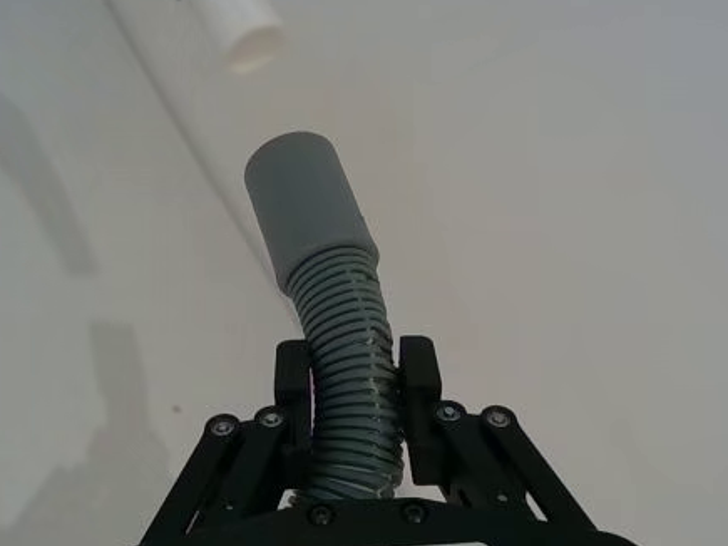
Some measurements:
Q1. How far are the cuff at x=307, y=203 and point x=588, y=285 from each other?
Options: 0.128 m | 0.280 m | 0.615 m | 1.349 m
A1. 0.280 m

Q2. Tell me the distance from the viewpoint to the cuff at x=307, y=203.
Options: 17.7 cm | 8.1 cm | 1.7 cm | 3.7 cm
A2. 17.7 cm

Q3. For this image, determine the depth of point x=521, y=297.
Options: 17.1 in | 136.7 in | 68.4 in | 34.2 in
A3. 17.1 in

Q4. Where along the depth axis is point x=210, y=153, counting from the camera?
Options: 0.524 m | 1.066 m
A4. 0.524 m

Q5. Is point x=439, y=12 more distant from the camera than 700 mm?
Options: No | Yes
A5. No

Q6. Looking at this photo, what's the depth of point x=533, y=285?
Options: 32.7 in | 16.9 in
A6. 16.9 in

